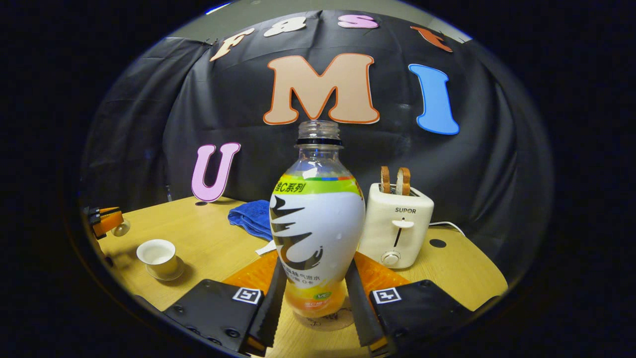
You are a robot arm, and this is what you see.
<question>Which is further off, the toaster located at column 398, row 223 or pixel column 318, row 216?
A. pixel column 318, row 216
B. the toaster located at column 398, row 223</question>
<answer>B. the toaster located at column 398, row 223</answer>
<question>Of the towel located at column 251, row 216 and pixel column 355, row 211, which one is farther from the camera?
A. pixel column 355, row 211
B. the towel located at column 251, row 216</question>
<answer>B. the towel located at column 251, row 216</answer>
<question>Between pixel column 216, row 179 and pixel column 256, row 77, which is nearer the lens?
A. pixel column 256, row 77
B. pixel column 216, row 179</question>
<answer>A. pixel column 256, row 77</answer>
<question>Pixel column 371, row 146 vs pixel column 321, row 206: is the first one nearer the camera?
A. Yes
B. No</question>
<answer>B. No</answer>
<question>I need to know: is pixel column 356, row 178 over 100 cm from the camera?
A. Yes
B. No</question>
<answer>B. No</answer>
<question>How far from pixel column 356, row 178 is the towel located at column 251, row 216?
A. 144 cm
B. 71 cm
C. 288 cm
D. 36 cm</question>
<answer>D. 36 cm</answer>
